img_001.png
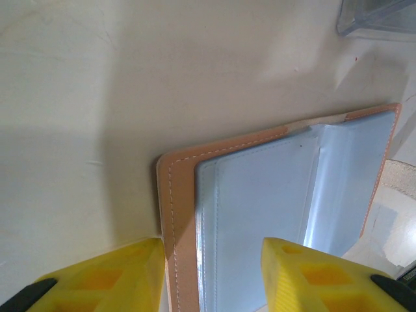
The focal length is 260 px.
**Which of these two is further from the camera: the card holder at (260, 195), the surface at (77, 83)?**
The card holder at (260, 195) is further.

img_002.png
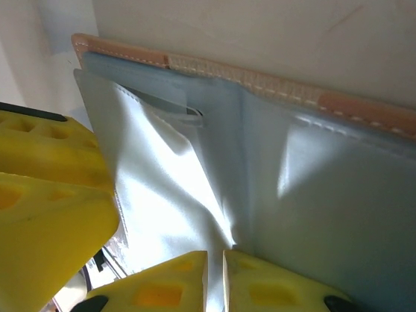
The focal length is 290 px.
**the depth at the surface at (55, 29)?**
The camera is 0.147 meters from the surface at (55, 29).

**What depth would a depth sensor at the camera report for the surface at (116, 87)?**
Looks like 0.090 meters.

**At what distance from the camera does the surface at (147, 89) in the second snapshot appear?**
Around 0.085 meters.

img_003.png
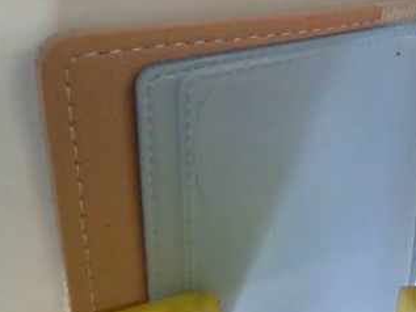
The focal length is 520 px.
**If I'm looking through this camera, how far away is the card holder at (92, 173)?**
It's roughly 0.077 meters from the lens.

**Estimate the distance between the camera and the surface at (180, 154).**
The surface at (180, 154) sits about 0.080 meters away.

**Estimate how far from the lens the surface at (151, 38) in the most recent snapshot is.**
About 0.074 meters.

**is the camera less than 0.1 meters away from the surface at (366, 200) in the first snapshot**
No

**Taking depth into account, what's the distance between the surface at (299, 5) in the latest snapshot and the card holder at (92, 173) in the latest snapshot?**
I'd say 0.043 meters.

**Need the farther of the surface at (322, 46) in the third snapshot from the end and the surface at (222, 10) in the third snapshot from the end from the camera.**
The surface at (322, 46) in the third snapshot from the end sits farther back.

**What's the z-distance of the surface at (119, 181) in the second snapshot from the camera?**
About 0.112 meters.

